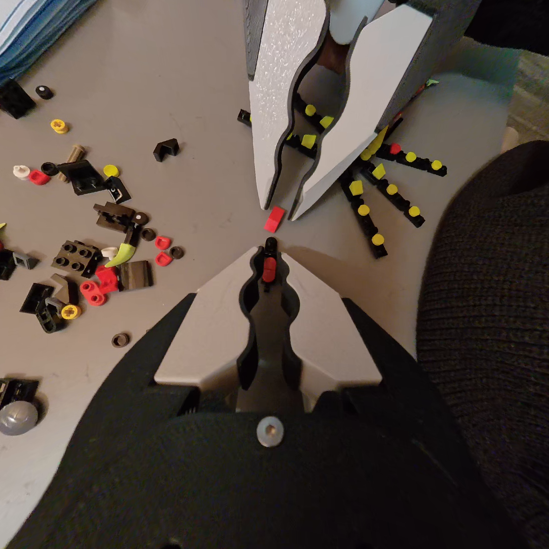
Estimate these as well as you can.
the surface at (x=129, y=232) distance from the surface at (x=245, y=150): 9.8 cm
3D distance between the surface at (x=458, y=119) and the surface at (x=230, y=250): 25.0 cm
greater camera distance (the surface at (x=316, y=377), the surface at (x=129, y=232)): the surface at (x=129, y=232)
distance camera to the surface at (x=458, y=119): 21.8 cm
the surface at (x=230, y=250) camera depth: 15.1 cm
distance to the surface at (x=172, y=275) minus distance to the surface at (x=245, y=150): -2.9 cm
